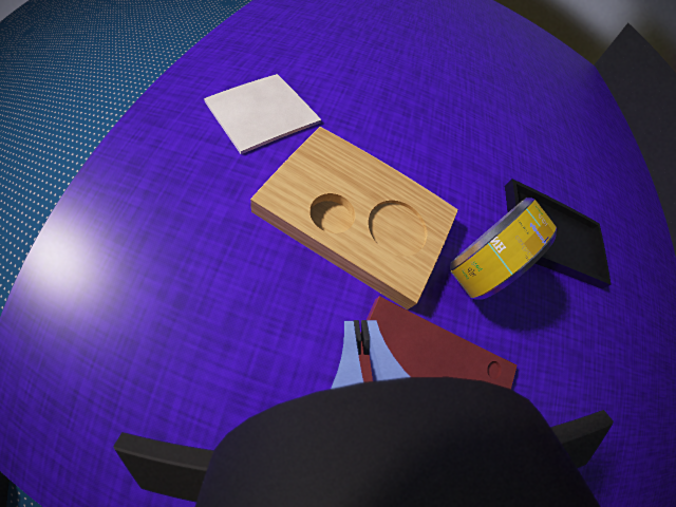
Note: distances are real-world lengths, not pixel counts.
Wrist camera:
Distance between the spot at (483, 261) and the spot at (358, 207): 4 in
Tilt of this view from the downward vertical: 26°
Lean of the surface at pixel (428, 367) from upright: 90°
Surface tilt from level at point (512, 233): 32°
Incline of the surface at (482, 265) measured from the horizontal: 72°
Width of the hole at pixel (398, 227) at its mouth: 2 in
